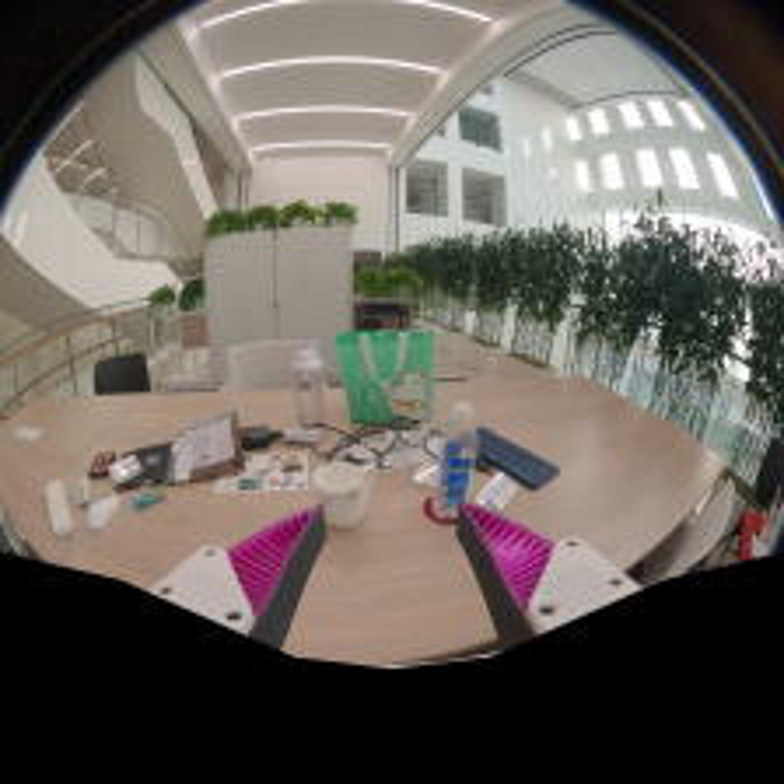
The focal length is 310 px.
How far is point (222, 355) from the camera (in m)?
2.873
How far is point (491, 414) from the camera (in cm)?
97.0
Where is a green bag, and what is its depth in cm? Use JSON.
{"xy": [386, 369], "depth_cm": 81.9}
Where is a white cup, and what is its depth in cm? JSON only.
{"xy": [348, 495], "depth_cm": 44.9}
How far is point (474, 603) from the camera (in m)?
0.333
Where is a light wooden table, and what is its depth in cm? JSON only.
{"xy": [386, 579], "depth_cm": 38.3}
